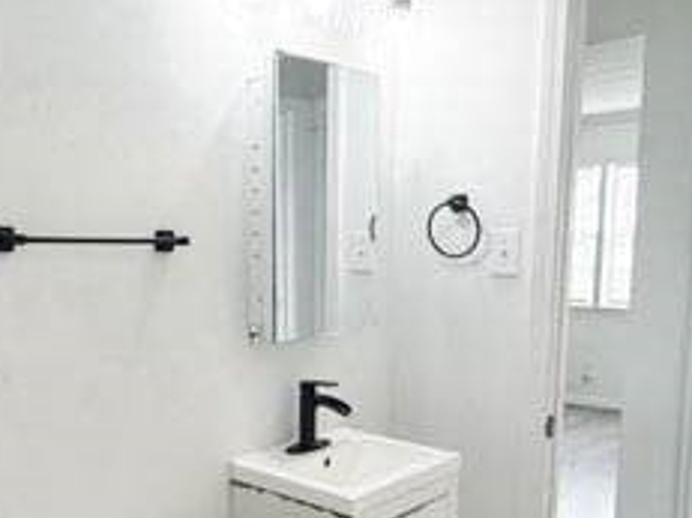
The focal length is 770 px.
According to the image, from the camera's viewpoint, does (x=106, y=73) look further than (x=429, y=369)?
No

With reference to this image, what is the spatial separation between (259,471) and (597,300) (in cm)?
526

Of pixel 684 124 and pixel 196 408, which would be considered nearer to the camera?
pixel 196 408

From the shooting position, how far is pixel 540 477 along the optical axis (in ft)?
7.06

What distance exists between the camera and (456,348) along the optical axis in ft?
7.48

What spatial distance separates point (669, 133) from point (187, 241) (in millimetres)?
1971

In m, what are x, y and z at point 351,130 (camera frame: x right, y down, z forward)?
(-0.01, -0.34, 2.18)

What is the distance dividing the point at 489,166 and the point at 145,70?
3.25 ft

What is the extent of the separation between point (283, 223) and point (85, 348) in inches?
25.0

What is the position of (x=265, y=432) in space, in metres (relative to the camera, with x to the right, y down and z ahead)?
(-0.22, 0.46, 1.97)

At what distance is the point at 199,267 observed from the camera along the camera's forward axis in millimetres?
1764

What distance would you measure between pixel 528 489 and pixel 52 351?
1355 millimetres

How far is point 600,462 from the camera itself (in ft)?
16.5

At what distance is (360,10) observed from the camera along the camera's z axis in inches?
88.7

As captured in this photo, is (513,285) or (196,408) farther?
(513,285)

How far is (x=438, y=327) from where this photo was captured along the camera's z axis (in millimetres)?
2315

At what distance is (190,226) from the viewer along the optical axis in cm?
174

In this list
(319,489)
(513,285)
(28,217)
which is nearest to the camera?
(28,217)

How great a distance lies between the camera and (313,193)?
205 cm

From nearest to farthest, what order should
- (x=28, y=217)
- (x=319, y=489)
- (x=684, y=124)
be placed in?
(x=28, y=217) < (x=319, y=489) < (x=684, y=124)

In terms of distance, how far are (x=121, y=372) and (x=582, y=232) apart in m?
5.52

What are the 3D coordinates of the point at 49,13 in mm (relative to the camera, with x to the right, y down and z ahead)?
(-575, -466, 1456)

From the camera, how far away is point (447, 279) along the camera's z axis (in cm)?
229
